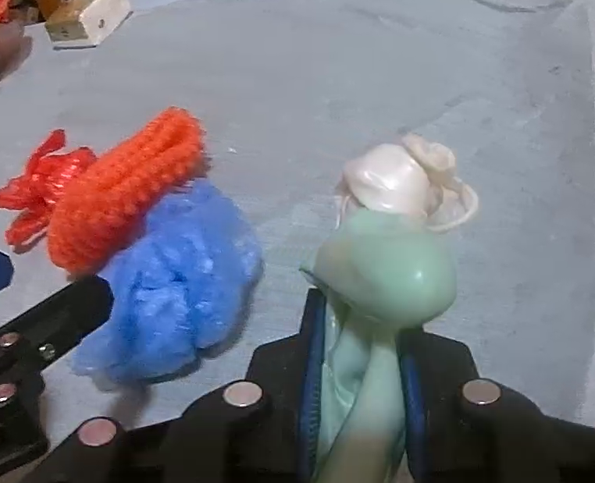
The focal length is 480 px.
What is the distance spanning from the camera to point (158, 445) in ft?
0.243

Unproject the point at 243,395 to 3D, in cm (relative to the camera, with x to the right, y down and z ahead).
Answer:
(-1.0, 2.8, 8.3)

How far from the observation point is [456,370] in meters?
0.088

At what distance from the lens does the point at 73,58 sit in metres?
0.572

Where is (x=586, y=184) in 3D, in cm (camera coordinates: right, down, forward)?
(13.0, -2.3, 18.8)

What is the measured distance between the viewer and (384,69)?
1.075ft

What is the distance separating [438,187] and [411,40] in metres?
0.249

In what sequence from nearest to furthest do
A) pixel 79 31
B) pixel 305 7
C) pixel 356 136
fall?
pixel 356 136 → pixel 305 7 → pixel 79 31

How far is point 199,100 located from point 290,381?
33.0cm

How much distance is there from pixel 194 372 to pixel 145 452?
13.9cm

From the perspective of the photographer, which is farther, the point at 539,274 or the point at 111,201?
the point at 111,201

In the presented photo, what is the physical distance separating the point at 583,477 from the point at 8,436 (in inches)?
5.14

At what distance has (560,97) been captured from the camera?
0.237 meters

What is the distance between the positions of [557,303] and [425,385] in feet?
0.367

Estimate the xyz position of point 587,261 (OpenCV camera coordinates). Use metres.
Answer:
(0.114, 0.011, 0.167)

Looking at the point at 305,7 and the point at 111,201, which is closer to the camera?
the point at 111,201

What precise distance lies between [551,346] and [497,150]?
127 millimetres

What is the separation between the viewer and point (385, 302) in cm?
10.0

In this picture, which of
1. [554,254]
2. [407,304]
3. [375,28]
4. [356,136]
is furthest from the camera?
[375,28]

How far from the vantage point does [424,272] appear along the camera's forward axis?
0.328 feet

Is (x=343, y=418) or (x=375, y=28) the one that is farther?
(x=375, y=28)

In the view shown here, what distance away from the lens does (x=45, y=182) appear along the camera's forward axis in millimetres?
297

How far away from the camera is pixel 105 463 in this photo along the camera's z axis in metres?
0.066
